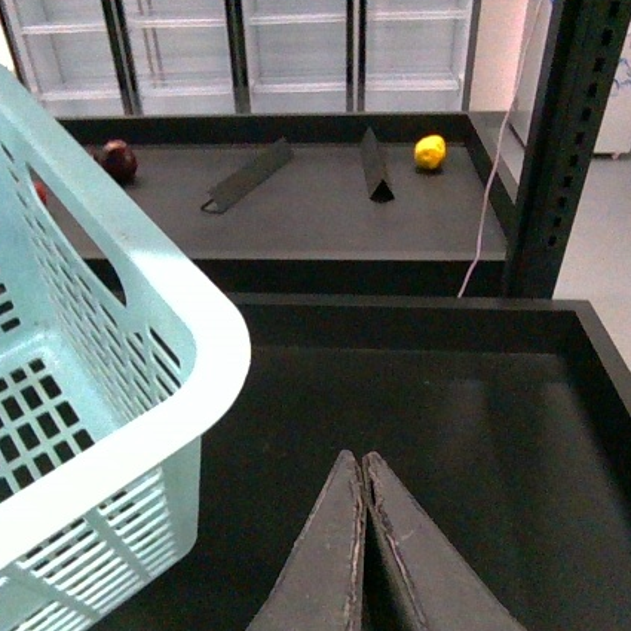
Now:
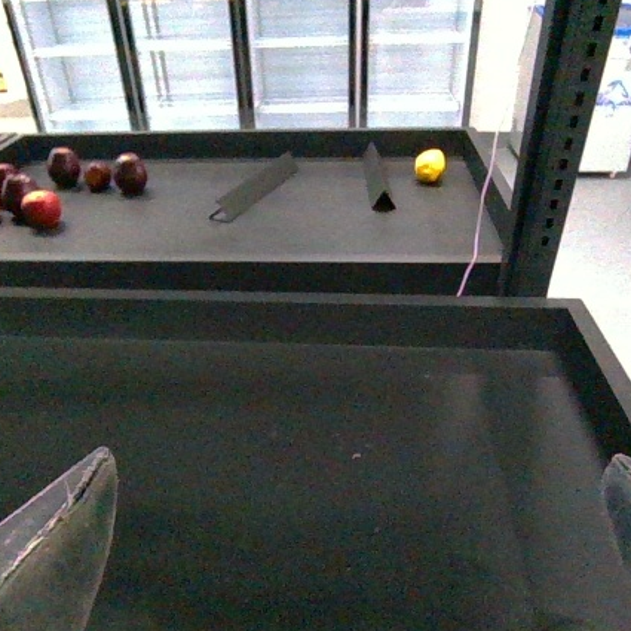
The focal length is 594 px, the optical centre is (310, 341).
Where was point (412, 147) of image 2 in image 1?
[411, 133]
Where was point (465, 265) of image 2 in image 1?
[468, 262]
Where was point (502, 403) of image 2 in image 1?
[506, 411]
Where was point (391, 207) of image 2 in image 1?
[389, 197]
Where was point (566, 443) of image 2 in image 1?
[573, 455]
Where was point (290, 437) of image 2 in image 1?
[285, 449]
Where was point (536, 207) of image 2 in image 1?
[543, 205]
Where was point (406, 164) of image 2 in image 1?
[405, 150]
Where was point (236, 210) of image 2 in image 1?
[229, 200]
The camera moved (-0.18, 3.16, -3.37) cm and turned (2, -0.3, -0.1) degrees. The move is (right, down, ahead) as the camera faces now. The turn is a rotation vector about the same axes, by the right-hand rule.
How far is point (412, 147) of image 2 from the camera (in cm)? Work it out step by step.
In image 1: (411, 133)
Lens distortion: small
Corrected for the turn = (411, 133) rotated by (-2, 0.3, 0.1) degrees = (413, 156)
Shift in y = 156 − 147 = 9 px, too small to triangulate
Estimated depth ≈ 148.9 cm
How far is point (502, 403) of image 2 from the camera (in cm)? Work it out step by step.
In image 1: (506, 411)
Lens distortion: small
Corrected for the turn = (506, 411) rotated by (-2, 0.3, 0.1) degrees = (510, 433)
Shift in y = 433 − 403 = 30 px
Pixels from centre = 433 − 341 = 92 px
Depth = (focal length × move down − pixels from centre × move ahead) / shift = (594 × 3.16 − 92 × (-3.37)) / 30 = (1877.04 − (-310.04)) / 30 = 2187.08 / 30 = 72.9 cm
